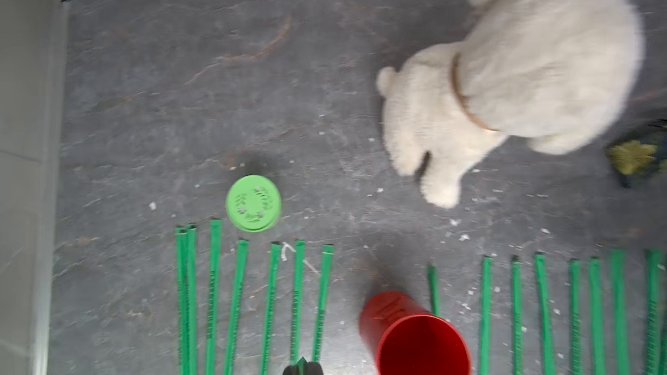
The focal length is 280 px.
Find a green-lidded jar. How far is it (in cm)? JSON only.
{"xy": [254, 197], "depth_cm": 35.1}
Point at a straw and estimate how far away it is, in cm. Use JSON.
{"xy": [243, 243], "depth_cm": 39.7}
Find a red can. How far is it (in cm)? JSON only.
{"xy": [417, 345], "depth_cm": 36.2}
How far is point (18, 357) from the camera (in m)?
0.44
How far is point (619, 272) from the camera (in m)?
0.38
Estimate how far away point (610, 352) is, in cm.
37.8
